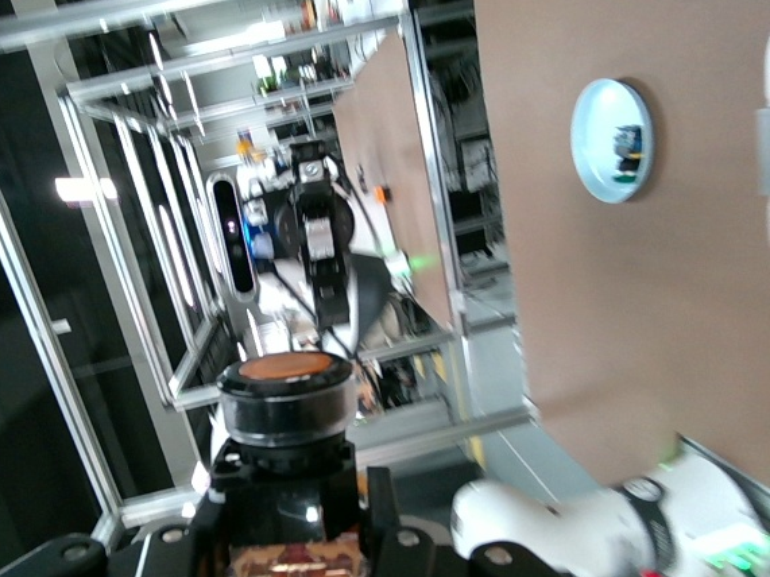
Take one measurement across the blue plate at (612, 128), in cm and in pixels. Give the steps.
Actual span ≈ 18.0 cm
Opposite edges: (612, 80), (612, 202)
Span in the image = 202 − 80 = 122 px
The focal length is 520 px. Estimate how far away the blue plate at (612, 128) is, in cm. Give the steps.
Depth = focal length × actual span ÷ span in the image = 520 × 18.0 ÷ 122 = 76.7 cm
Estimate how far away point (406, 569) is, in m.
0.104
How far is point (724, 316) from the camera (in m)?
0.666
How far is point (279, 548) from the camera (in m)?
0.130
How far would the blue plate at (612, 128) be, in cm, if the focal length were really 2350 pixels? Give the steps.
Depth = focal length × actual span ÷ span in the image = 2350 × 18.0 ÷ 122 = 346.7 cm
